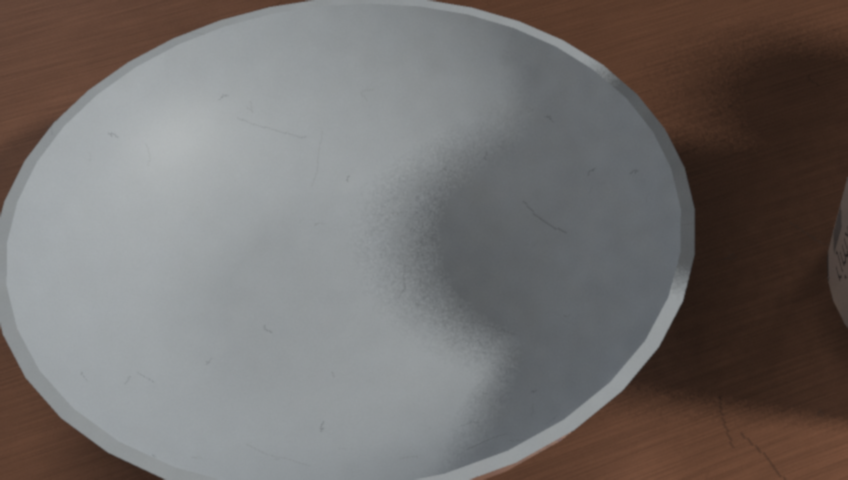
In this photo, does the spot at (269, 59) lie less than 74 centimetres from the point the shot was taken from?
Yes
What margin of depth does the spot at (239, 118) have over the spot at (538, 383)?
Just about 5.4 centimetres.
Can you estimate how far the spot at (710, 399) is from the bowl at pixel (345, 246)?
Roughly 9.6 centimetres in a straight line.
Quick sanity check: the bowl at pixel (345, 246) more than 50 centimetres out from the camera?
No
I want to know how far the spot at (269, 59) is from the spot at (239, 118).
Just about 1.7 centimetres.
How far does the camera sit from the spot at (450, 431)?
28.8 centimetres.
